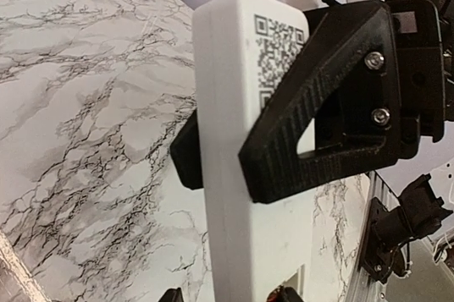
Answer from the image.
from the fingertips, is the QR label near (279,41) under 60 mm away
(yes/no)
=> No.
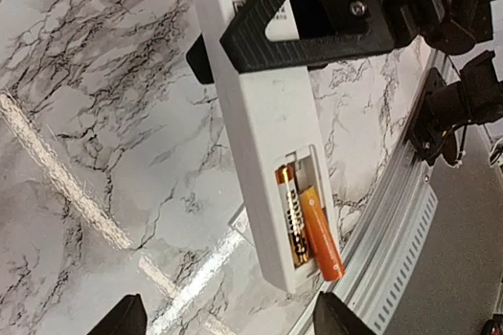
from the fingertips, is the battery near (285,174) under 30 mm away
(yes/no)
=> No.
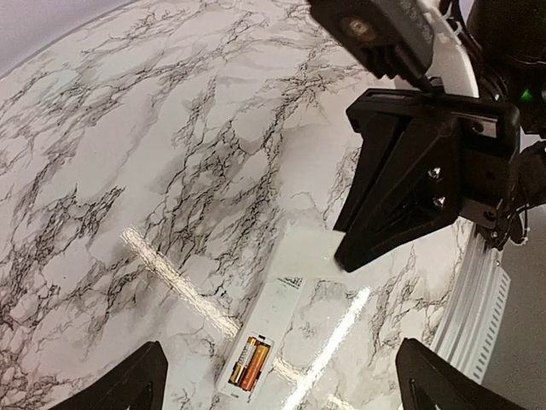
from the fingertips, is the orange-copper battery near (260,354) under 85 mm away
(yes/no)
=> No.
